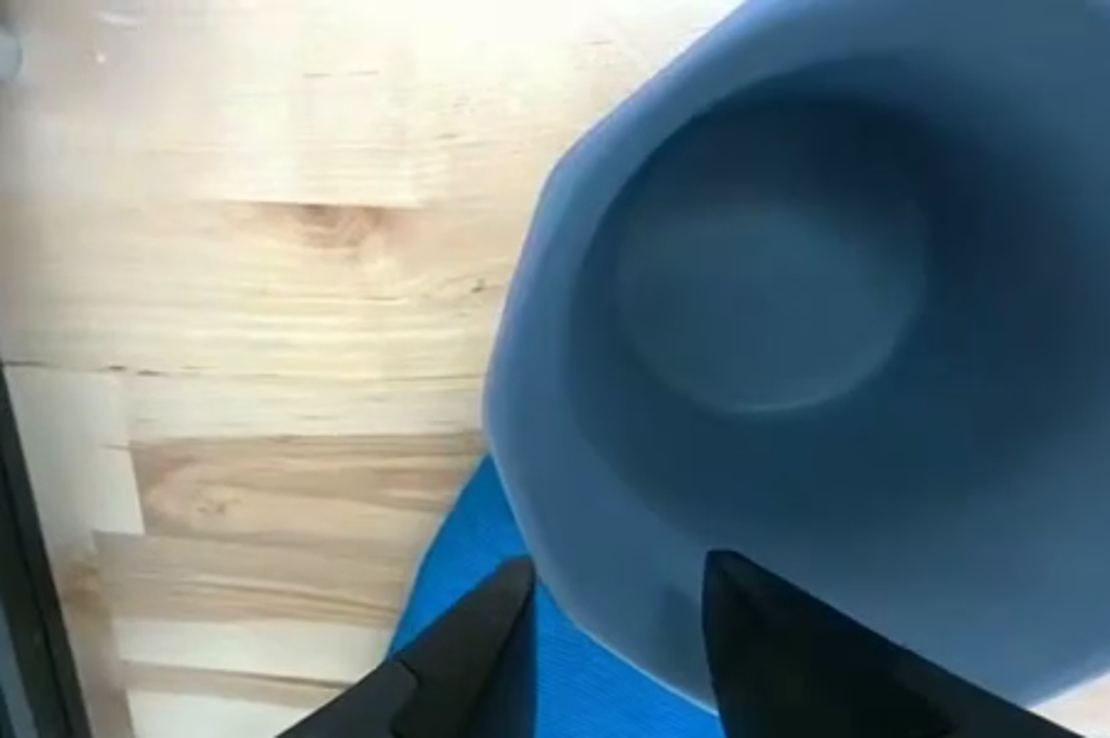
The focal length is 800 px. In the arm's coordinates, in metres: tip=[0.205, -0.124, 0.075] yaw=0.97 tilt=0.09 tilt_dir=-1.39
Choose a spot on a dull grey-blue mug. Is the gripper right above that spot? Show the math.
Dull grey-blue mug: at (904, 345)
Going straight down, the gripper lands at: (610, 385)
Error right in the picture ~ 0.059 m
Error up in the picture ~ 0.017 m
Picture right, in the arm's axes = (cos(yaw), sin(yaw)) = (cos(0.97), sin(0.97)) = (0.565, 0.825)
Picture up, in the arm's axes = (-sin(yaw), cos(yaw)) = (-0.825, 0.565)
Move = error right * picture right + error up * picture up = 0.059 * (0.565, 0.825) + 0.017 * (-0.825, 0.565) = (0.019, 0.058) m
Target = tip + move = (0.205, -0.124) + (0.019, 0.058) = (0.224, -0.066) m
Length of the move = sqrt(0.019**2 + 0.058**2) = 0.061 m
Lined up (within 0.02 m)? 0.061 >= 0.02, so no
